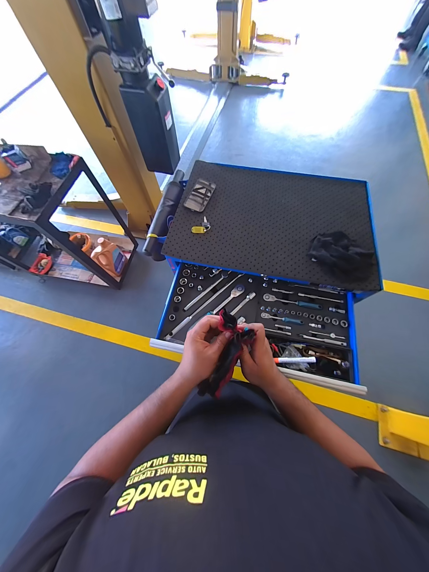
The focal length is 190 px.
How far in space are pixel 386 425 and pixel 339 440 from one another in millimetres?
1521

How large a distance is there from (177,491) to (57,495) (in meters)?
0.201

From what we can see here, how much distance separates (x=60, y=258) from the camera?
1828 millimetres

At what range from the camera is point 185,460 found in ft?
0.757

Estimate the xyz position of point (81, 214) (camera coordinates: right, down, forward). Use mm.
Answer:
(-1503, -806, 2194)

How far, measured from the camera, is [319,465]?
0.790ft

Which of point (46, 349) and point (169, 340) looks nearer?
point (169, 340)

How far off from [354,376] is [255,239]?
50.5 centimetres

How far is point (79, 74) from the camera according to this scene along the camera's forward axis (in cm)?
102.0

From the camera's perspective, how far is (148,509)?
183 mm

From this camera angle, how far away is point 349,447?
352 millimetres

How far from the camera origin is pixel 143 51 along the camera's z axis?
88.3 centimetres

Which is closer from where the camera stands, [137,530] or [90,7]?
[137,530]

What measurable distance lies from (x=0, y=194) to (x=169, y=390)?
4.892ft

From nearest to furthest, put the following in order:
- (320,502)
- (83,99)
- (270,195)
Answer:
(320,502) < (270,195) < (83,99)

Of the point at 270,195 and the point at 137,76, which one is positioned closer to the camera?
the point at 270,195

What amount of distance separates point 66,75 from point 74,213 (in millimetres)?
1457

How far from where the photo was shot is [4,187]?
3.636 feet

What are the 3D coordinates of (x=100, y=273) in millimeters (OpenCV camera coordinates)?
(-837, -89, 1429)

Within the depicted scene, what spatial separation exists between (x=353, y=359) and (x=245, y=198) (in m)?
0.641

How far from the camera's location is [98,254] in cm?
147.0

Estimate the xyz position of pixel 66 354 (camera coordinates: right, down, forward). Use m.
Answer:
(-1.160, 0.538, 1.519)

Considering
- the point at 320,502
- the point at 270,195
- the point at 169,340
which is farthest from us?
the point at 270,195
